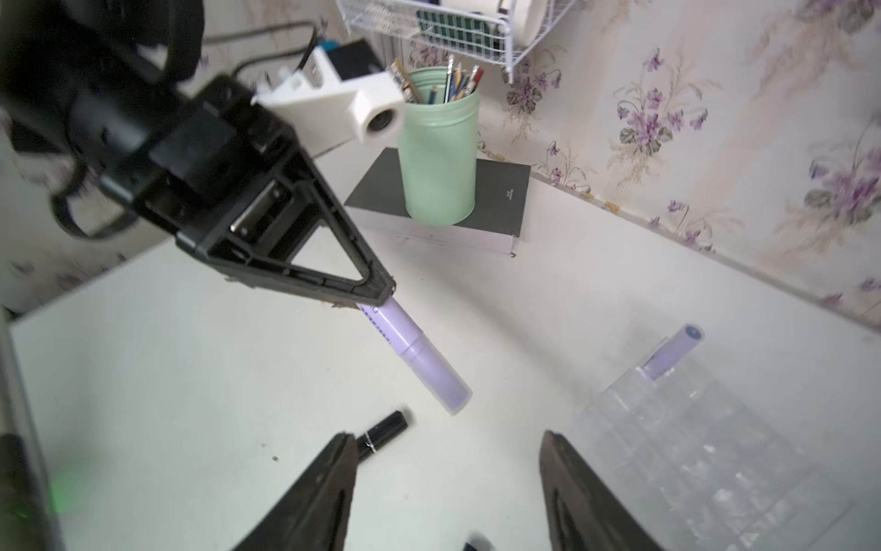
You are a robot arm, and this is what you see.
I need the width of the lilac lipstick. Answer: ~1.6 cm
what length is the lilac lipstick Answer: ~6.4 cm
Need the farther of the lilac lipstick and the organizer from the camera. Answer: The organizer
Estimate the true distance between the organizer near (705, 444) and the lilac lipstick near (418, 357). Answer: ~33.3 cm
